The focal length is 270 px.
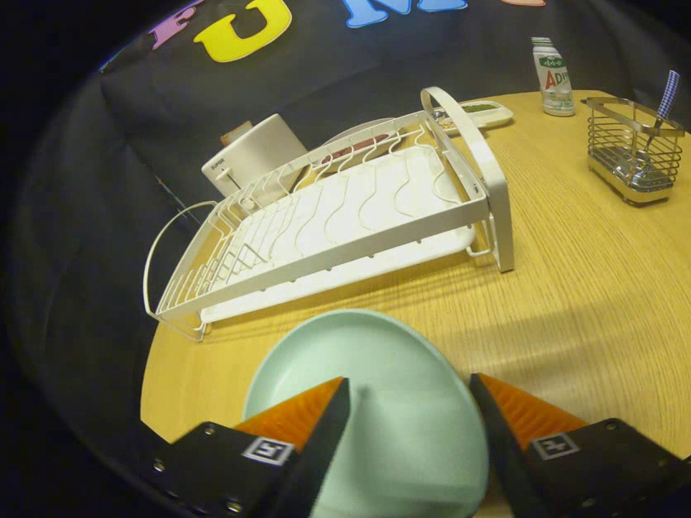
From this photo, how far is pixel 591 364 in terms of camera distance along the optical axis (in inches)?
3.87

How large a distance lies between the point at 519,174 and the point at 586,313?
20.8 centimetres

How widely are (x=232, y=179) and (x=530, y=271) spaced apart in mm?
478

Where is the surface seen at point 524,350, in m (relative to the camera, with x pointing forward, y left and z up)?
(0.133, -0.109, -0.066)

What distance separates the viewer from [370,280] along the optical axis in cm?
24.8

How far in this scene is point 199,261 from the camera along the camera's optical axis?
56.1 cm

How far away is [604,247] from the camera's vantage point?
14.3 centimetres

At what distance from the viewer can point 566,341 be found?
120mm

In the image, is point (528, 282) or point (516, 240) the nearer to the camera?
point (528, 282)

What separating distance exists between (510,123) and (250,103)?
709mm

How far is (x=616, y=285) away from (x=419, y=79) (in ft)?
2.480

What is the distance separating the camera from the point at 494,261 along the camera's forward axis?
0.194m

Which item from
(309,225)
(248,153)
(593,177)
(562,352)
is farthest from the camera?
(248,153)

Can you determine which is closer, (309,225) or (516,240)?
(516,240)

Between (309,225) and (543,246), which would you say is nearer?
(543,246)

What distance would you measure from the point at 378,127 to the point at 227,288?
29.7cm

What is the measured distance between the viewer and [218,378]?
0.879 ft

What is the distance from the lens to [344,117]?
2.260ft

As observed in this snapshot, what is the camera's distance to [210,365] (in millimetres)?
294

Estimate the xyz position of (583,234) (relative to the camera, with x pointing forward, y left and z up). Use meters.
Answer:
(0.163, -0.196, 0.029)

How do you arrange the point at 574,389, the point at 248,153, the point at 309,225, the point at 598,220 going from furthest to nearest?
the point at 248,153 → the point at 309,225 → the point at 598,220 → the point at 574,389

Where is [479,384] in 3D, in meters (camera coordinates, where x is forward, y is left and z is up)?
(0.111, -0.065, -0.074)

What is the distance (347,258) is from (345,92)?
2.277 ft
